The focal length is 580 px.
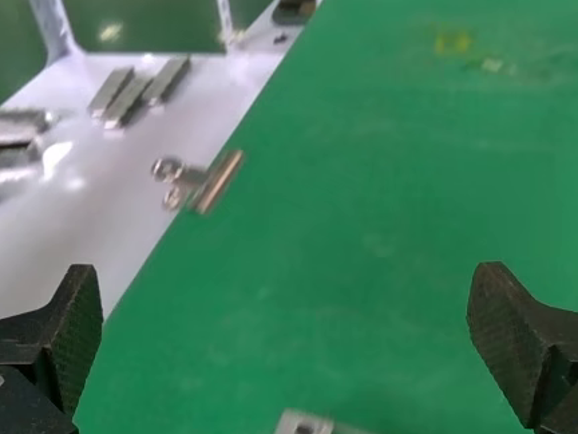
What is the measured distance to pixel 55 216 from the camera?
0.607 m

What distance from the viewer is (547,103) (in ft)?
1.573

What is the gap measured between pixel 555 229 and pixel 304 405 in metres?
0.195

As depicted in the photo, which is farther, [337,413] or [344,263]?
[344,263]

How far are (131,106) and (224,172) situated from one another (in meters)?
0.359

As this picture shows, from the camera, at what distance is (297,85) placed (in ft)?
1.764

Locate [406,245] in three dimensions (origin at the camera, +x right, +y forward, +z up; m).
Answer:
(0.071, 0.367, -0.018)

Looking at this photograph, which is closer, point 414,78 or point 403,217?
point 403,217

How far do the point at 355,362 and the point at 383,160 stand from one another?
0.600ft

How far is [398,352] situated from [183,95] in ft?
1.825

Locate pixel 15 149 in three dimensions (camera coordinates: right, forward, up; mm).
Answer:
(-332, 685, 82)

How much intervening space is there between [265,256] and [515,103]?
25.4 centimetres

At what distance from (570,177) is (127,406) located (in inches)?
12.62

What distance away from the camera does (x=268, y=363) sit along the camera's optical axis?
30.8cm

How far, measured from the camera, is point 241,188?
425mm

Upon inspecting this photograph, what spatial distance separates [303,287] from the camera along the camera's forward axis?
0.347 metres

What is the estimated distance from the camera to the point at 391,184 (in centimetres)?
41.6

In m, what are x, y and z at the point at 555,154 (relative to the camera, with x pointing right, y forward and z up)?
(0.187, 0.428, 0.043)

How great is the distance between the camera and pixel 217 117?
72.3 centimetres

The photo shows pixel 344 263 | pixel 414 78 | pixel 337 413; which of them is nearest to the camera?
pixel 337 413

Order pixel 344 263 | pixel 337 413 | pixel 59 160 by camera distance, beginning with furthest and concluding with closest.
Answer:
pixel 59 160
pixel 344 263
pixel 337 413

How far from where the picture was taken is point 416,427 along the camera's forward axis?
273 mm

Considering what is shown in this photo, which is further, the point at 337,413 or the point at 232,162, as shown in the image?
the point at 232,162
